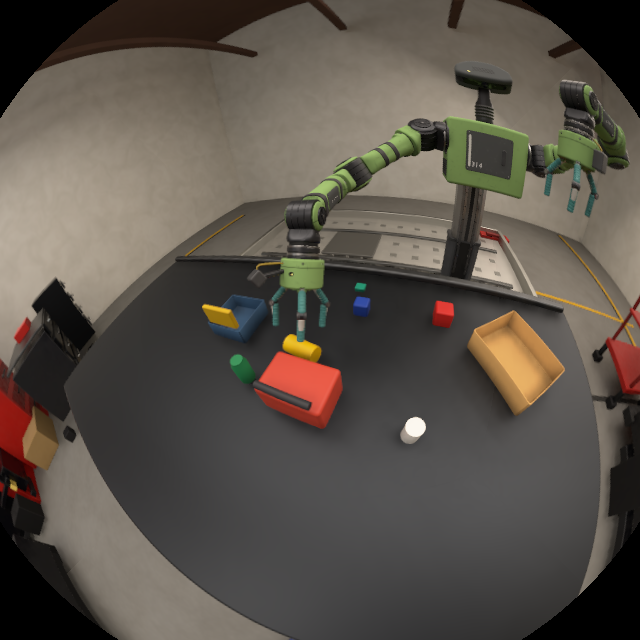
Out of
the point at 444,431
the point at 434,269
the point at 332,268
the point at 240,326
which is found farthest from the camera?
the point at 434,269

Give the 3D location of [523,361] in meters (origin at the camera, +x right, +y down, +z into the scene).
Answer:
(0.516, 0.105, 0.408)

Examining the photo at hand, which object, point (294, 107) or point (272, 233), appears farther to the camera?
point (294, 107)

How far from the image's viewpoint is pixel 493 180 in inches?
18.32

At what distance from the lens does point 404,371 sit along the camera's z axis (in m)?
0.469

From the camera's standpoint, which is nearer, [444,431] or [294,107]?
[444,431]

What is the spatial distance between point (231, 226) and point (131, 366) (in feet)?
13.883

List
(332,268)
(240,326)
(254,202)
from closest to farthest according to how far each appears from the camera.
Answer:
(240,326) → (332,268) → (254,202)

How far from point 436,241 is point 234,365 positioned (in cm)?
257.5

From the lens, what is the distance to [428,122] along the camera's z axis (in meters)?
0.451

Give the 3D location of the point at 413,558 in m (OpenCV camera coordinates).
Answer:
(0.152, 0.387, 0.199)

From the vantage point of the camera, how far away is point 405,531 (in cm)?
24.1

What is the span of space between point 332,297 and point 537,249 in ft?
12.734

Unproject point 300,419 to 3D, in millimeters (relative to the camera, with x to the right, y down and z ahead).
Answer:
(-38, 192, 411)

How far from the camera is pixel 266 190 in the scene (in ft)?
16.775

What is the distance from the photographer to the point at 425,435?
361 mm

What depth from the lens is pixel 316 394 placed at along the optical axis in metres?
0.377

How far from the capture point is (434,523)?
0.238m

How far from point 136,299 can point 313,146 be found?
4786 millimetres

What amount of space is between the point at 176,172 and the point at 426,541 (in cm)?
568.2

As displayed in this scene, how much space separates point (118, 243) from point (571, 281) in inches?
281.51

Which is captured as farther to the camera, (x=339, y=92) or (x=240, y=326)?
(x=339, y=92)

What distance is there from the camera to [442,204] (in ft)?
12.126
